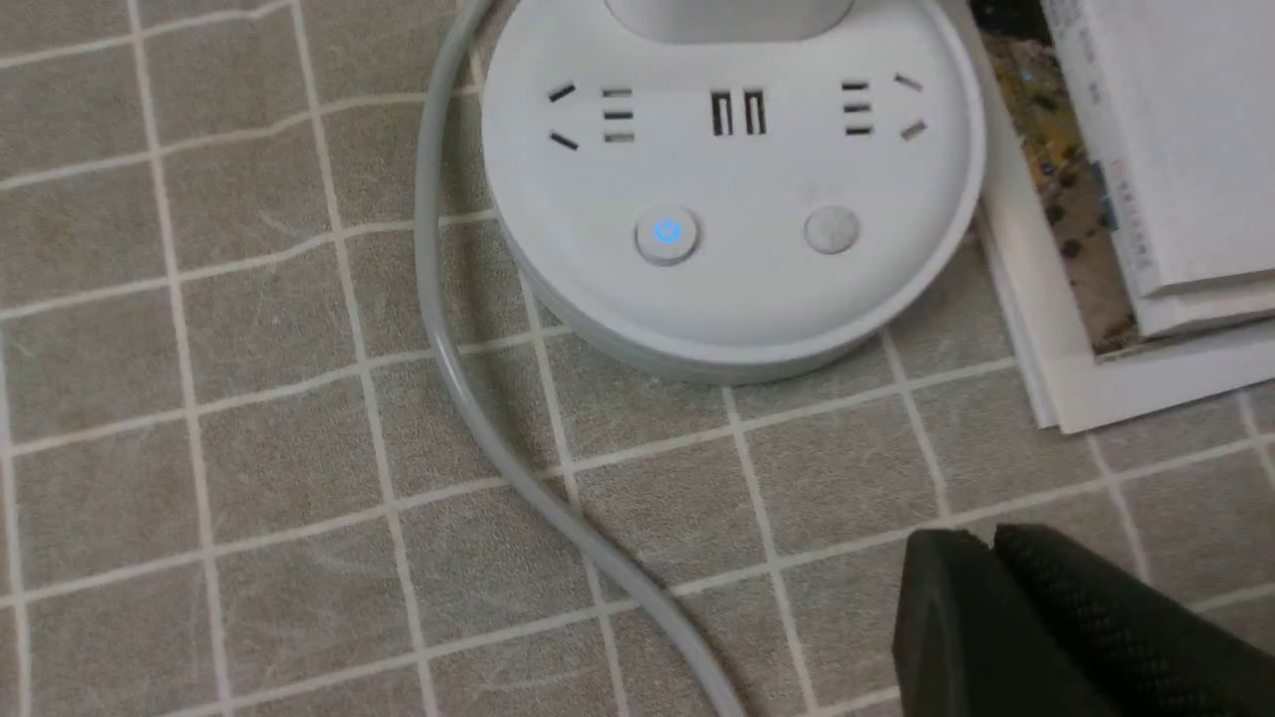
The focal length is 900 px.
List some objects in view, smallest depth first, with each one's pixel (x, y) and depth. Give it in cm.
white round power strip: [718, 213], 22.7 cm
white book: [1174, 100], 23.0 cm
white book: [1058, 297], 25.2 cm
magazine: [1016, 38], 26.7 cm

